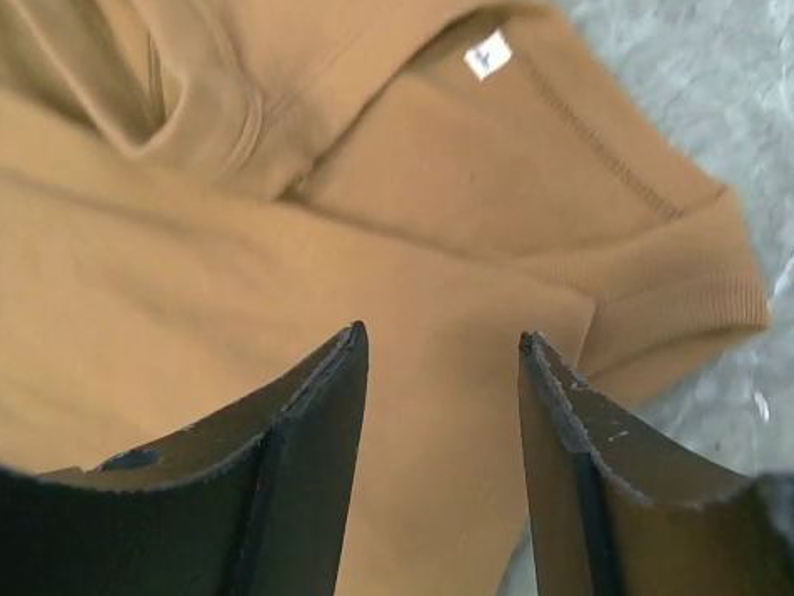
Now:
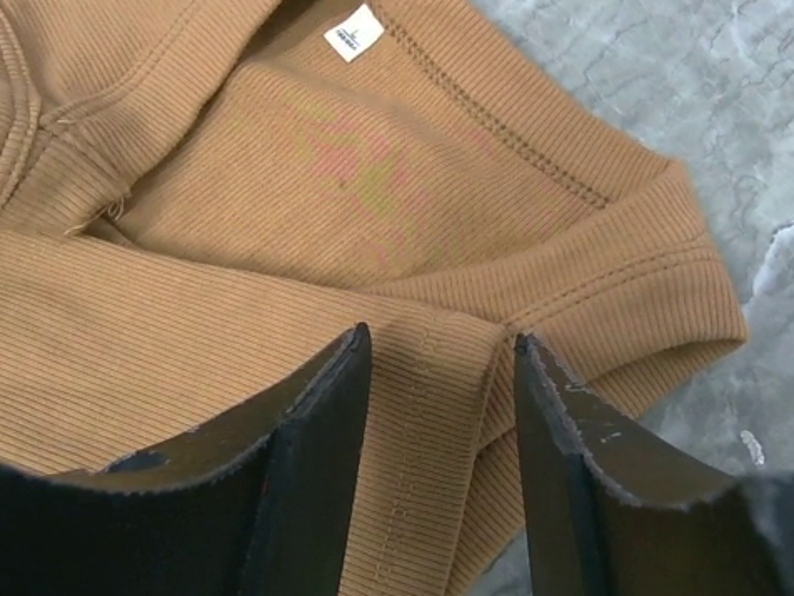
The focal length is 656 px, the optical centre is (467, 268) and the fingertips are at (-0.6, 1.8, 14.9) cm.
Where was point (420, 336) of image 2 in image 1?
[536, 303]
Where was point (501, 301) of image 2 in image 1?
[592, 282]
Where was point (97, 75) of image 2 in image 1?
[286, 69]
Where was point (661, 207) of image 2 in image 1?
[714, 223]
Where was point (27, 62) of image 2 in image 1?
[236, 55]
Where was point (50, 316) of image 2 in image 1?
[248, 259]
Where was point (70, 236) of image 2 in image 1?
[271, 199]
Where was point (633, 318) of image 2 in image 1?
[689, 304]
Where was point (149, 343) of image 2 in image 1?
[321, 288]
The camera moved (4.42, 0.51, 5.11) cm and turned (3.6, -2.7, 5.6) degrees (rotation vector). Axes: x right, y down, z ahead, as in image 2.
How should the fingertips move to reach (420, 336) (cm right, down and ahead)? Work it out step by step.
In image 1: (536, 303)
Lens distortion: small
Without the rotation = (536, 303) rotated by (-3.6, 2.7, -5.6) degrees = (573, 336)
Disparity in x = 573 - 420 = 153 px
Pixels from centre = 573 - 467 = 106 px
Depth = (focal length * move right - pixels from centre * move ahead) / disparity = (656 * 4.42 - 106 * 5.11) / 153 = (2899.52 - 541.66) / 153 = 2357.86 / 153 = 15.4 cm
Right of the camera = (x - centre x) * depth / focal length = (420 - 467) * 15.4 / 656 = -1.1 cm
Down from the camera = (y - centre y) * depth / focal length = (336 - 268) * 15.4 / 656 = 1.6 cm
From the fingertips = (right, down, depth) - fingertips = (-1.1, 1.6, 15.4) - (-0.6, 1.8, 14.9) = (-0.5, -0.2, 0.5) cm
Would the fingertips close on that exact spot? yes
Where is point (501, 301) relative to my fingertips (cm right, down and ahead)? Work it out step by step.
In image 1: (592, 282)
Lens distortion: small
Without the rotation = (592, 282) rotated by (-3.6, 2.7, -5.6) degrees = (628, 310)
Disparity in x = 628 - 501 = 127 px
Pixels from centre = 628 - 467 = 161 px
Depth = (focal length * move right - pixels from centre * move ahead) / disparity = (656 * 4.42 - 161 * 5.11) / 127 = (2899.52 - 822.71) / 127 = 2076.81 / 127 = 16.4 cm
Right of the camera = (x - centre x) * depth / focal length = (501 - 467) * 16.4 / 656 = 0.8 cm
Down from the camera = (y - centre y) * depth / focal length = (301 - 268) * 16.4 / 656 = 0.8 cm
From the fingertips = (right, down, depth) - fingertips = (0.8, 0.8, 16.4) - (-0.6, 1.8, 14.9) = (1.4, -1.0, 1.5) cm
Would the fingertips close on that exact spot? no
